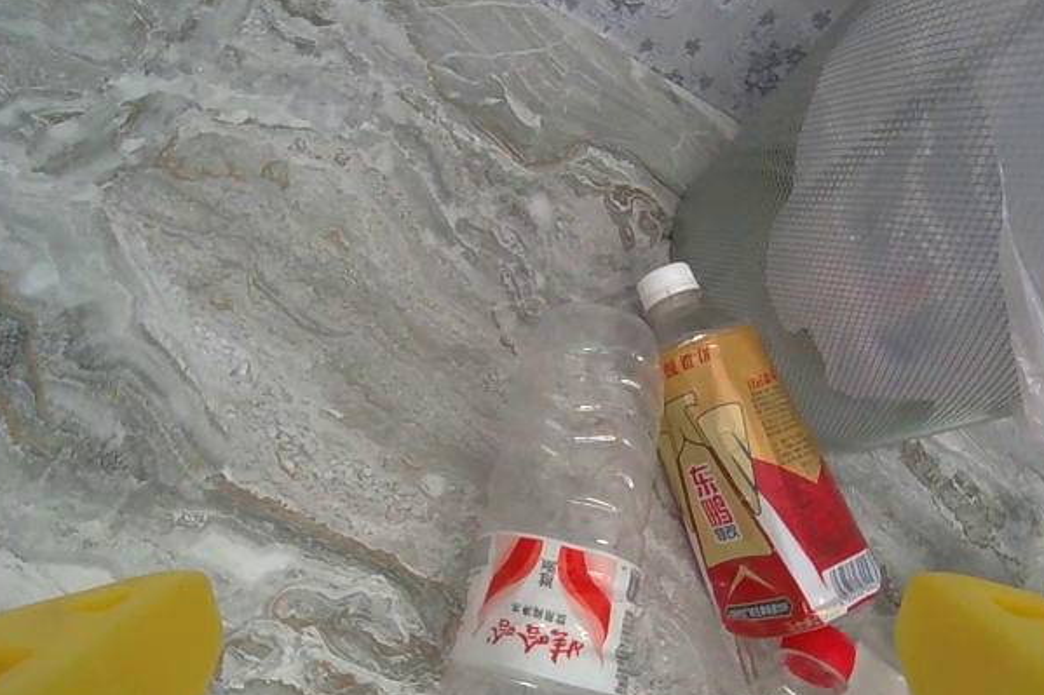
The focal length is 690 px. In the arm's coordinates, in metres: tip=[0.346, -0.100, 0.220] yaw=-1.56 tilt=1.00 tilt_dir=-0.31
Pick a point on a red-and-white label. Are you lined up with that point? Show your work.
Red-and-white label: pixel (542, 612)
Going straight down, the gripper lands at: (318, 668)
Error right in the image ≈ 0.063 m
Error up in the image ≈ 0.017 m
Image right, in the arm's axes = (cos(yaw), sin(yaw)) = (cos(-1.56), sin(-1.56)) = (0.011, -1.000)
Image up, in the arm's axes = (-sin(yaw), cos(yaw)) = (1.000, 0.011)
Move = error right * image right + error up * image up = 0.063 * (0.011, -1.000) + 0.017 * (1.000, 0.011) = (0.018, -0.063) m
New position = tip + move = (0.346, -0.100) + (0.018, -0.063) = (0.364, -0.163) m
Length of the move = sqrt(0.018^2 + (-0.063)^2) = 0.066 m
Lined up (within 0.02 m)? 0.066 >= 0.02, so no
